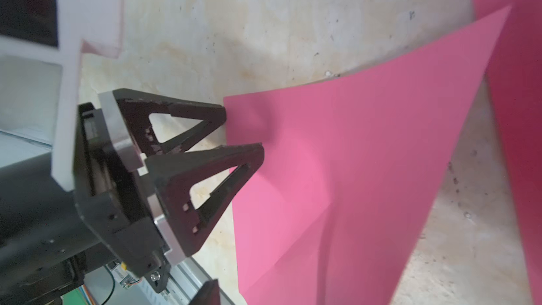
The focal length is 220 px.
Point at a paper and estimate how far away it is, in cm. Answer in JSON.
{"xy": [358, 136], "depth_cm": 14.6}
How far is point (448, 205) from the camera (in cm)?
12.6
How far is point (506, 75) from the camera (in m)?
0.104
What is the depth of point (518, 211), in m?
0.110
